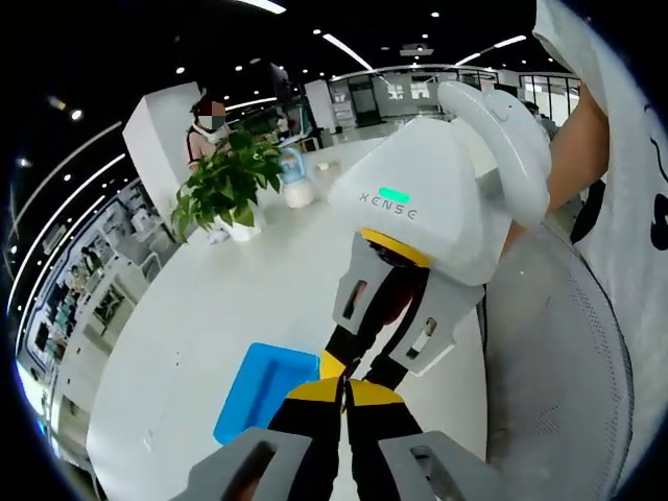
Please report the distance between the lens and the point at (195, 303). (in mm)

508

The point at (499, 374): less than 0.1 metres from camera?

no

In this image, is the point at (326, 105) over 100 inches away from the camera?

yes

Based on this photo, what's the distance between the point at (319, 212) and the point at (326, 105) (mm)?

5167

